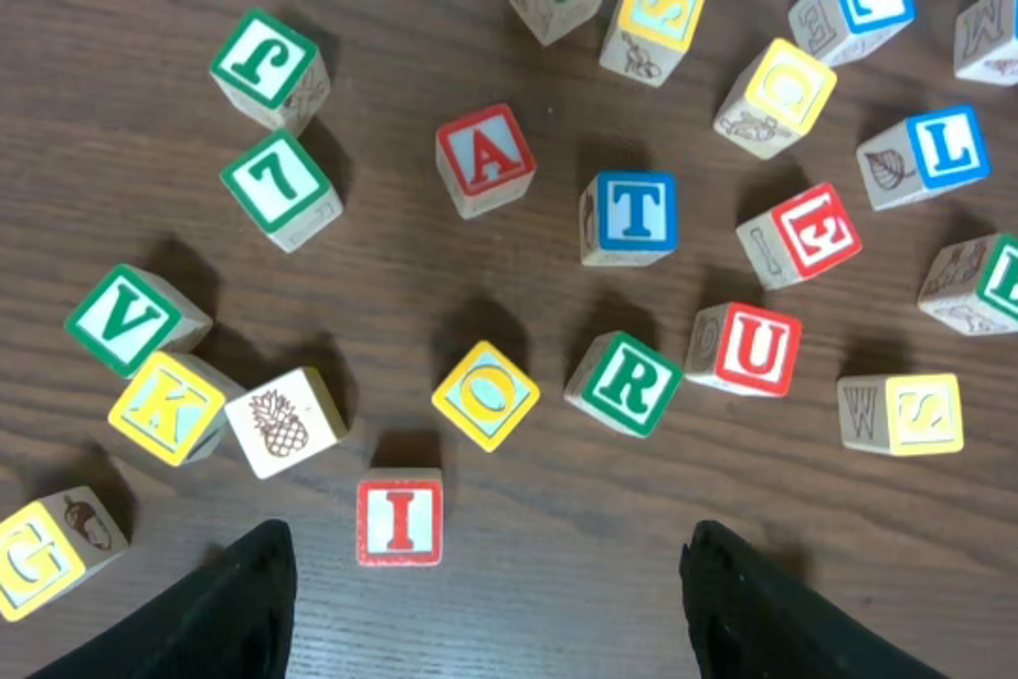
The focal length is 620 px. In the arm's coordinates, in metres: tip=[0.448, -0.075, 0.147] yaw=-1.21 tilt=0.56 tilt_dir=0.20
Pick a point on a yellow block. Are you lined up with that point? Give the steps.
Yellow block: pixel (21, 559)
Going straight down, the gripper lands at: (444, 460)
Error right in the image ≈ -0.142 m
Error up in the image ≈ -0.031 m
Image right, in the arm's axes = (cos(yaw), sin(yaw)) = (cos(-1.21), sin(-1.21)) = (0.353, -0.936)
Image up, in the arm's axes = (-sin(yaw), cos(yaw)) = (0.936, 0.353)
Move = error right · image right + error up · image up = -0.142 · (0.353, -0.936) + (-0.031) · (0.936, 0.353) = (-0.079, 0.122) m
Target = tip + move = (0.448, -0.075) + (-0.079, 0.122) = (0.369, 0.047) m
Distance to move = √((-0.079)² + 0.122²) = 0.145 m
Lined up (within 0.02 m)? 0.145 ≥ 0.02, so no
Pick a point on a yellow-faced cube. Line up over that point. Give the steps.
Yellow-faced cube: pixel (487, 395)
Going straight down, the gripper lands at: (444, 460)
Error right in the image ≈ 0.014 m
Error up in the image ≈ 0.026 m
Image right, in the arm's axes = (cos(yaw), sin(yaw)) = (cos(-1.21), sin(-1.21)) = (0.353, -0.936)
Image up, in the arm's axes = (-sin(yaw), cos(yaw)) = (0.936, 0.353)
Move = error right · image right + error up · image up = 0.014 · (0.353, -0.936) + 0.026 · (0.936, 0.353) = (0.029, -0.004) m
Target = tip + move = (0.448, -0.075) + (0.029, -0.004) = (0.477, -0.079) m
Distance to move = √(0.029² + (-0.004)²) = 0.029 m
Lined up already (within 0.02 m)? 0.029 ≥ 0.02, so no
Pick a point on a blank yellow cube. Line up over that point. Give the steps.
Blank yellow cube: pixel (902, 408)
Going straight down, the gripper lands at: (444, 460)
Error right in the image ≈ 0.173 m
Error up in the image ≈ 0.021 m
Image right, in the arm's axes = (cos(yaw), sin(yaw)) = (cos(-1.21), sin(-1.21)) = (0.353, -0.936)
Image up, in the arm's axes = (-sin(yaw), cos(yaw)) = (0.936, 0.353)
Move = error right · image right + error up · image up = 0.173 · (0.353, -0.936) + 0.021 · (0.936, 0.353) = (0.081, -0.155) m
Target = tip + move = (0.448, -0.075) + (0.081, -0.155) = (0.529, -0.230) m
Distance to move = √(0.081² + (-0.155)²) = 0.175 m
Lined up already (within 0.02 m)? 0.175 ≥ 0.02, so no
